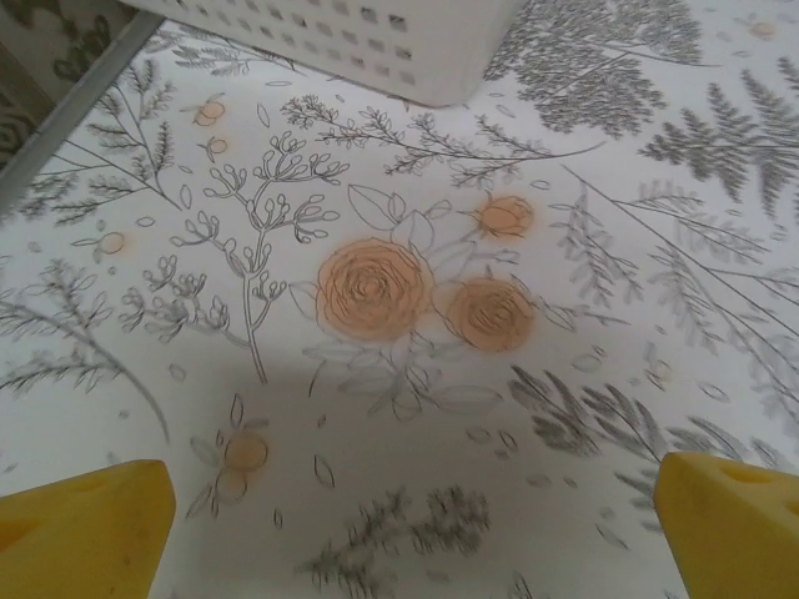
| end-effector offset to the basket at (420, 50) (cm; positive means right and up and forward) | (0.3, 7.7, 11.9) |
